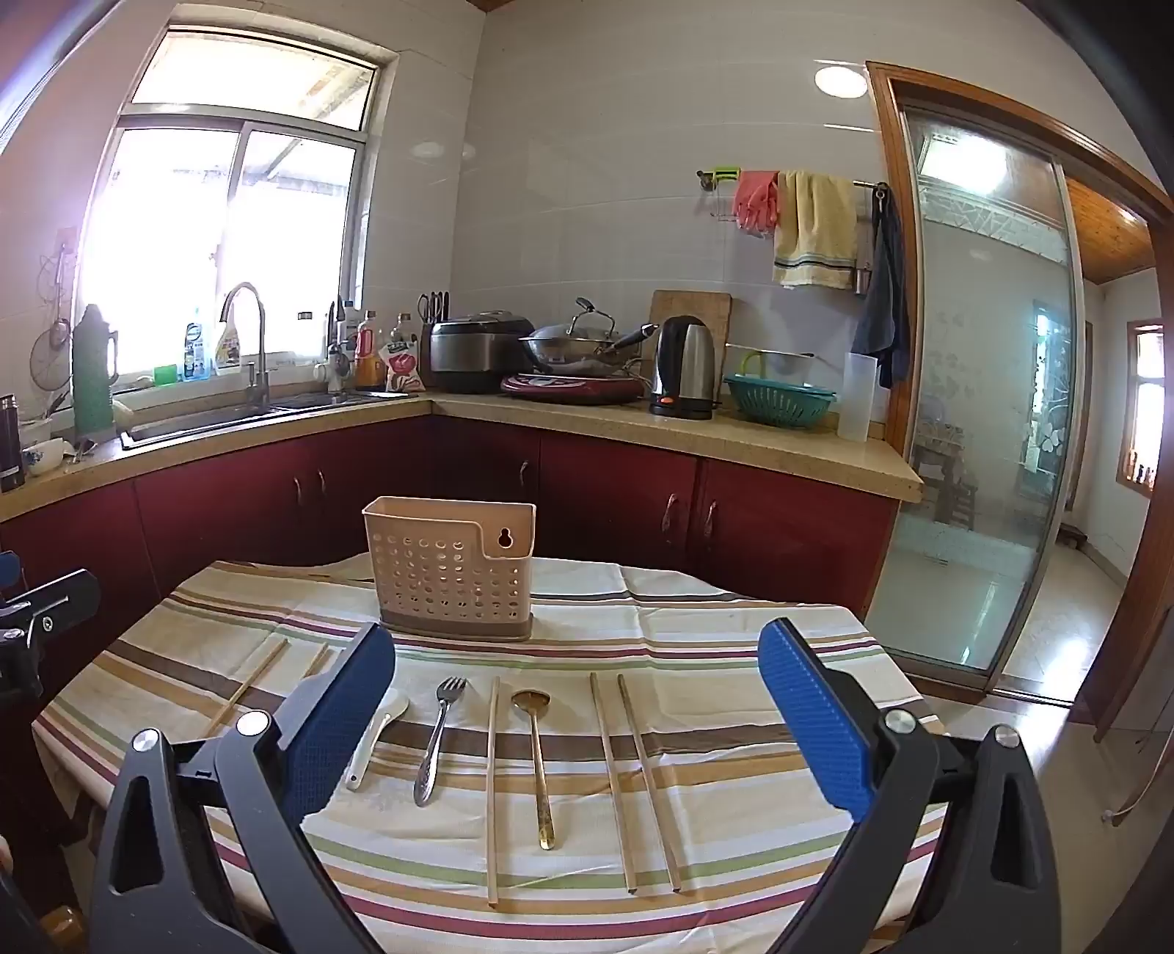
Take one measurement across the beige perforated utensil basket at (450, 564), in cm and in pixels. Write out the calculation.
True size ~ 15.9 cm
Edge pixels: (443, 636), (451, 500)
Apparent size = sqrt((451 - 443)**2 + (636 - 500)**2) = 136 px
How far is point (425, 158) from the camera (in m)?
1.444
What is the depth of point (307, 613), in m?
0.499
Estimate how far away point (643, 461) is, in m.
0.869
